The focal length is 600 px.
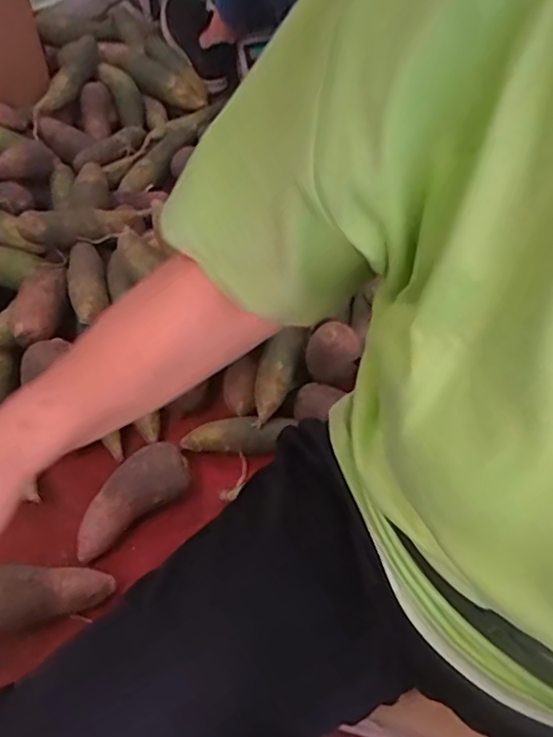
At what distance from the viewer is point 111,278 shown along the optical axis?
899 mm

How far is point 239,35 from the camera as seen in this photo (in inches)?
57.81

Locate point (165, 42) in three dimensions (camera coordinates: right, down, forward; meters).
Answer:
(-0.256, -0.710, 1.459)

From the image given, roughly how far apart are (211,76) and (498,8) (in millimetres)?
1379

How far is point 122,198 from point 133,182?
4.2cm

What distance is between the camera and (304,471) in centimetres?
40.8

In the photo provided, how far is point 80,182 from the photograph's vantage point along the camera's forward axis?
1065 millimetres

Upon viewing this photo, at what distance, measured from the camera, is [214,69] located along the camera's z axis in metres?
1.471

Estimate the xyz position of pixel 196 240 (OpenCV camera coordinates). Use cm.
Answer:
(-4.5, -6.9, 34.7)

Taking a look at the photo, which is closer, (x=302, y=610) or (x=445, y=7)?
(x=445, y=7)

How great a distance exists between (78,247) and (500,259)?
2.611ft

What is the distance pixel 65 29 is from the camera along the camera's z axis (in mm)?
1522

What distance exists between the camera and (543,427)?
24.4 centimetres

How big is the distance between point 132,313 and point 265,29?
1.329m

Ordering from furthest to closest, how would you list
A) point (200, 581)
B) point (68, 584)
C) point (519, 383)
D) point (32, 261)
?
point (32, 261), point (68, 584), point (200, 581), point (519, 383)

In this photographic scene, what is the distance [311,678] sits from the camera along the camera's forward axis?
1.152 feet

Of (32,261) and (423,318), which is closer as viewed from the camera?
(423,318)

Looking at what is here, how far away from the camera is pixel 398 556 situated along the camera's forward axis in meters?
0.363

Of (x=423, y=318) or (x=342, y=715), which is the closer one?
(x=423, y=318)

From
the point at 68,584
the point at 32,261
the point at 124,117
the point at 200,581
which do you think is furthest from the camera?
the point at 124,117

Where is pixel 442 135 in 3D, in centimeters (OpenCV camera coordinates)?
(5.9, -8.3, 24.8)

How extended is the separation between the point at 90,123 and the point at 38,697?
1225 mm
